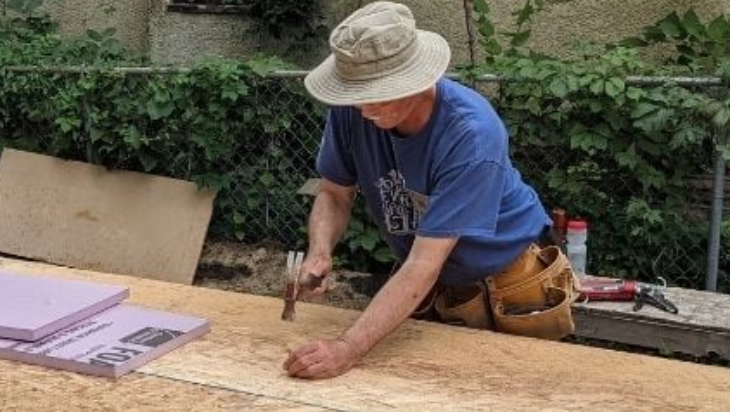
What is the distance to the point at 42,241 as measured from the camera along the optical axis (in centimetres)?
612

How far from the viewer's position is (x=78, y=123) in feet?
19.5

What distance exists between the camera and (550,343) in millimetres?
2695

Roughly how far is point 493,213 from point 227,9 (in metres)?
4.63

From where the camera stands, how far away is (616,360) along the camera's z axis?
101 inches

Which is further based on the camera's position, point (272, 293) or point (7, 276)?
point (272, 293)

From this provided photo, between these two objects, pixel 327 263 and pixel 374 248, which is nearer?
pixel 327 263

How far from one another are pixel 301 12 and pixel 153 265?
1.87 m

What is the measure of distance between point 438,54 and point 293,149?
10.3ft

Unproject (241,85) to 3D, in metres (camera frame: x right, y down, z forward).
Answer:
(-0.63, -0.61, 5.63)

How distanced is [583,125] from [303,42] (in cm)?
227

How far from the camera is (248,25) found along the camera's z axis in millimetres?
7007

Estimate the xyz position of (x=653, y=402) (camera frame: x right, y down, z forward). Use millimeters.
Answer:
(578, 395, 2308)

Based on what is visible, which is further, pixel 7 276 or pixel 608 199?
pixel 608 199

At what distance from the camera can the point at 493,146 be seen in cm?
271

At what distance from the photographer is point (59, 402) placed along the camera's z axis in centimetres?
220

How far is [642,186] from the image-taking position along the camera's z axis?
5.21 m

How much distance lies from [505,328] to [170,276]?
304 cm

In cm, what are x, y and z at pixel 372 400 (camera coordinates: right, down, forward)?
(1, 39, 226)

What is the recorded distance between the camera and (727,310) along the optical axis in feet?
14.9

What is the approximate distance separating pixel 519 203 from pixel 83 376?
130 cm
